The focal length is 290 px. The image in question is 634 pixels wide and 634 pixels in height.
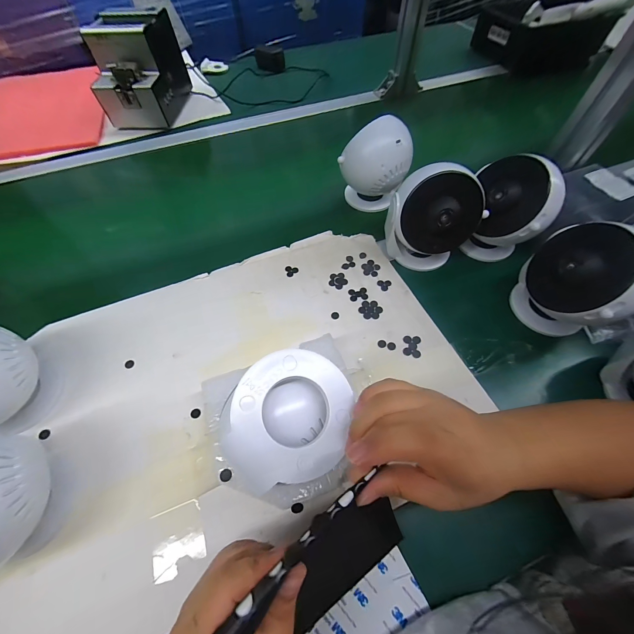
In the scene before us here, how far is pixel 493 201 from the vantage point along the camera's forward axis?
363 millimetres

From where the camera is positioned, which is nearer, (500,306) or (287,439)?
(287,439)

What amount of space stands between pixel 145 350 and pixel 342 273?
274 mm

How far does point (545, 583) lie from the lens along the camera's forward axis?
8.31 inches

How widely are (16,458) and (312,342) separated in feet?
0.852

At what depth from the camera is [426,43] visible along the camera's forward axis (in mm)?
1364

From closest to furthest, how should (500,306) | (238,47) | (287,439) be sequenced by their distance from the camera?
(287,439), (500,306), (238,47)

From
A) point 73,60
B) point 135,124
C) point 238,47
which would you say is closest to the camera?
point 135,124

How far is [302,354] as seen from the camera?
0.214 meters

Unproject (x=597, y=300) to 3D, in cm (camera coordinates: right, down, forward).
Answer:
(27.8, -1.7, 28.5)

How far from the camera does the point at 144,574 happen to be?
24.9 centimetres

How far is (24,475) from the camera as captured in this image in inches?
8.74

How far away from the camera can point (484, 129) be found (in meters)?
1.187

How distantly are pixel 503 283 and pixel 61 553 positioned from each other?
566 millimetres

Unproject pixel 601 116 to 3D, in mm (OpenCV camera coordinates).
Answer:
(361, -254, 365)

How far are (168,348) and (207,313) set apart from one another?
6.2 cm

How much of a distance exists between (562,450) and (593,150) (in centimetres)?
43.8

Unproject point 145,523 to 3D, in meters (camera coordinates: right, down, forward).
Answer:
(-0.160, 0.192, 0.268)

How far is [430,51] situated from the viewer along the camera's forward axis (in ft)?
4.481

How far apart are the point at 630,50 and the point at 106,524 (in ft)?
2.413

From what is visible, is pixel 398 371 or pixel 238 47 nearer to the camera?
pixel 398 371

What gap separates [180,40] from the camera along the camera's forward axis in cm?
82.2

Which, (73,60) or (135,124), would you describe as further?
(73,60)
